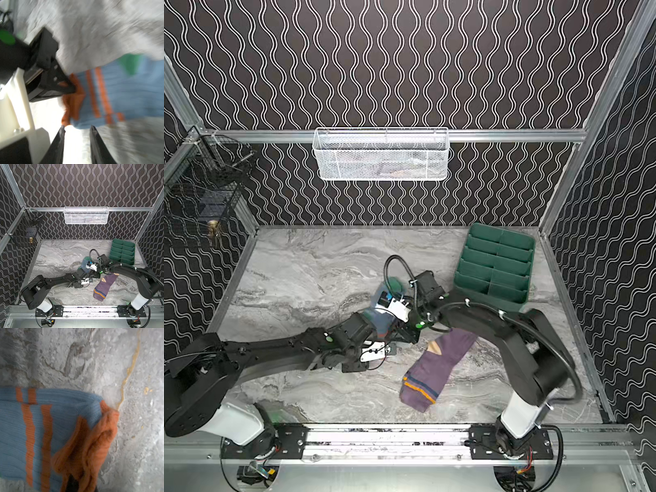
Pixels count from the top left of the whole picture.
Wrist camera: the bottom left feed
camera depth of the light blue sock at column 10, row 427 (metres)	0.119
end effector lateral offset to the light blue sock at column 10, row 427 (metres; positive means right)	-0.077
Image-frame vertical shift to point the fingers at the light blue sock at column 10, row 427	up
